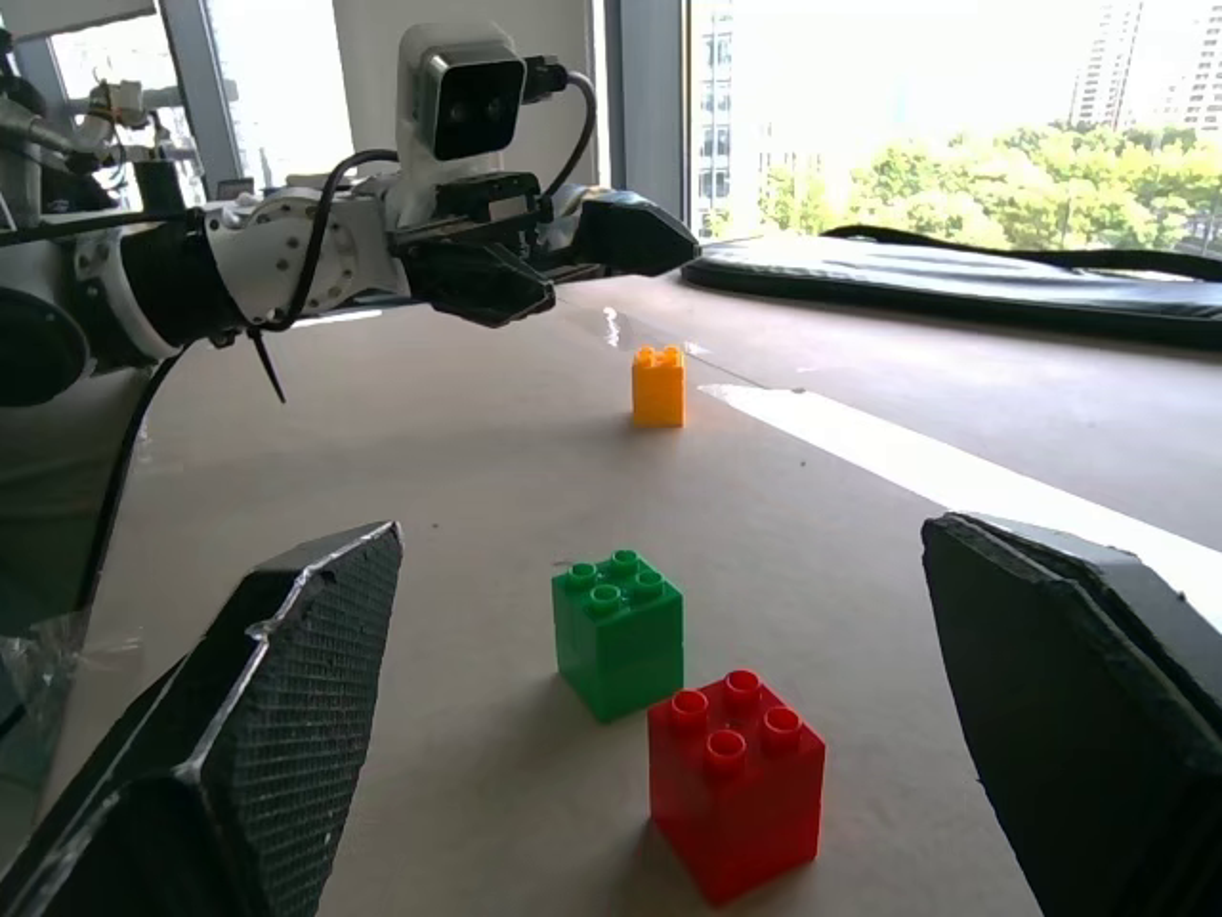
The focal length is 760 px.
Find the true width of the studded yellow cube. [inches] Just the number.
1.2
Measure the studded yellow cube for me, longest side. [inches] Just the number.
1.8
Range to the studded yellow cube, in inches? Just the number.
17.5
